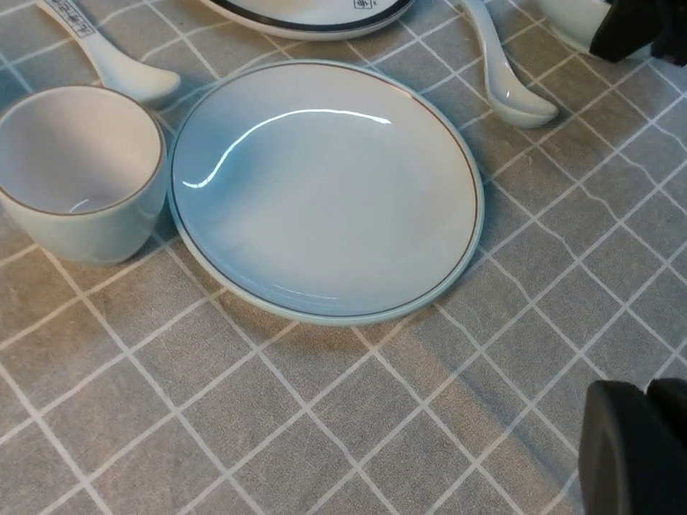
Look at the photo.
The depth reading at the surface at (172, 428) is 31.3 cm.
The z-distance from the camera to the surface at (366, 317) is 33.6 cm.
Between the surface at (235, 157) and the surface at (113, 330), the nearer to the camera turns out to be the surface at (113, 330).
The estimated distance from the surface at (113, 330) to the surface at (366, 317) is 12.7 cm.
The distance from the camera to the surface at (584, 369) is 36.1 cm.
